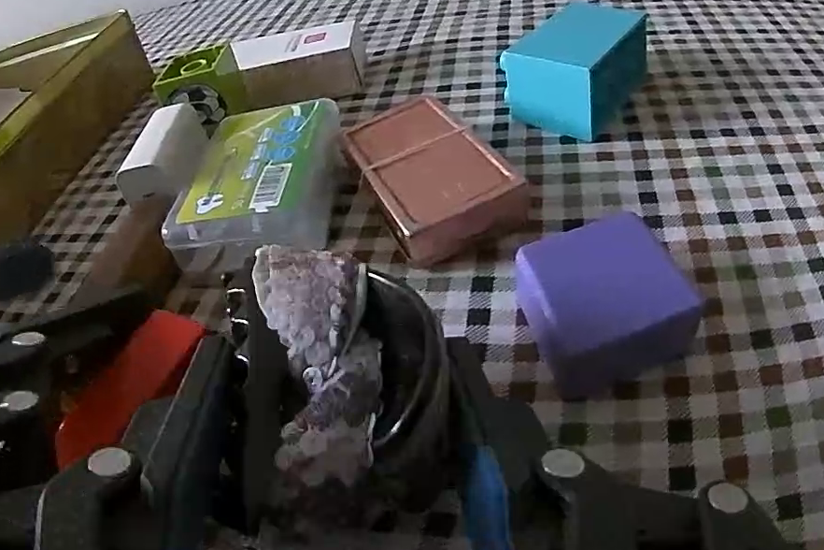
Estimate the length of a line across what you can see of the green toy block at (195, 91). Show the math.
Physical size ~ 3.6 cm
Opposite edges: (165, 103), (240, 75)
Size in the image = sqrt((240 - 165)**2 + (103 - 75)**2) = 80 px
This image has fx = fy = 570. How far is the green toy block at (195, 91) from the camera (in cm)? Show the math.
Depth = focal length * physical size / size in the image = 570 * 3.6 / 80 = 25.6 cm
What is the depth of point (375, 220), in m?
0.20
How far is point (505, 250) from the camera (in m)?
0.17
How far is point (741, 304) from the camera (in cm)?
12.6
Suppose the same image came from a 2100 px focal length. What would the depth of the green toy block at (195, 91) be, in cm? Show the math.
Depth = focal length * physical size / size in the image = 2100 * 3.6 / 80 = 94.5 cm
